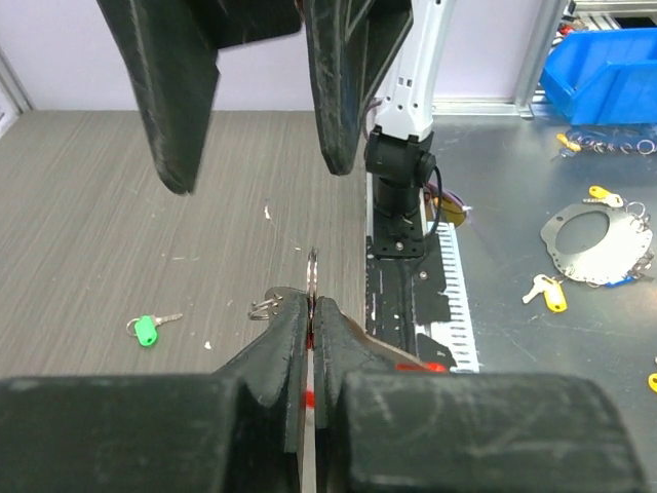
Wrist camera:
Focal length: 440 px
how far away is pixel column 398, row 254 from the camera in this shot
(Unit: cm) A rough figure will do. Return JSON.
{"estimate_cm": 61}

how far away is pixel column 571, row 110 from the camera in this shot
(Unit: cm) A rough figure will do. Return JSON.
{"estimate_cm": 79}

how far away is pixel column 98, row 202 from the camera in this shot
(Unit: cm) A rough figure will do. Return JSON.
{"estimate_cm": 71}

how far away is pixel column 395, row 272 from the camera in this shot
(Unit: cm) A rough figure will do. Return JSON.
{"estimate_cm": 60}

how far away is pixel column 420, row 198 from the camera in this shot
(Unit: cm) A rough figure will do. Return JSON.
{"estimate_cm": 69}

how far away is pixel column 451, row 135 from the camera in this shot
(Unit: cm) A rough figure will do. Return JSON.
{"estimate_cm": 80}

